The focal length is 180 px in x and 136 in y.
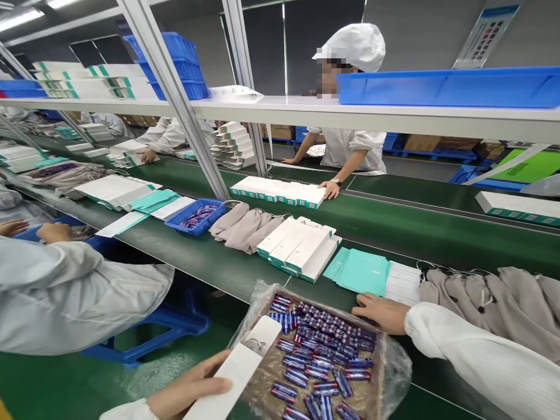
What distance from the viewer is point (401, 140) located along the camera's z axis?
2.915 meters

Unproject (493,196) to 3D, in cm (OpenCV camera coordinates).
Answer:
(93.9, -7.9, 72.7)

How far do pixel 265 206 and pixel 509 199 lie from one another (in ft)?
3.495

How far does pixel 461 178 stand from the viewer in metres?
1.438

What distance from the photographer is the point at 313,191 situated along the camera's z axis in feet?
2.723

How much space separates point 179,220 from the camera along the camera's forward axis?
74.3 cm

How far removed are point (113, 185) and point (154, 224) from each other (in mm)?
377

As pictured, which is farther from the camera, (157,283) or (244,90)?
(157,283)

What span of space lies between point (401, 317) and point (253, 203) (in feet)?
2.462

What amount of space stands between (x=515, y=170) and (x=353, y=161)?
4.827 ft

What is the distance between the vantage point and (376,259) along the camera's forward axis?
52.1cm

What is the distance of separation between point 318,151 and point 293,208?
105.8 cm

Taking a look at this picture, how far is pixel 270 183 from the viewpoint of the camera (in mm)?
922

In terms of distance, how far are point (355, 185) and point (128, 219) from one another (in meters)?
1.110

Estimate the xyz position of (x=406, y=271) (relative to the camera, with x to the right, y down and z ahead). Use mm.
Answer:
(361, 231, 495)

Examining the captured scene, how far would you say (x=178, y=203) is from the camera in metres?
0.825

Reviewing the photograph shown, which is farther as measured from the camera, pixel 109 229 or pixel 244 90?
pixel 109 229

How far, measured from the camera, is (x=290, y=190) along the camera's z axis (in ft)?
2.803

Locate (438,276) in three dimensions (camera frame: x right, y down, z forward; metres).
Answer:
(0.418, 0.230, 0.454)

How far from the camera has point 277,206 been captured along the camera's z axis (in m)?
0.850
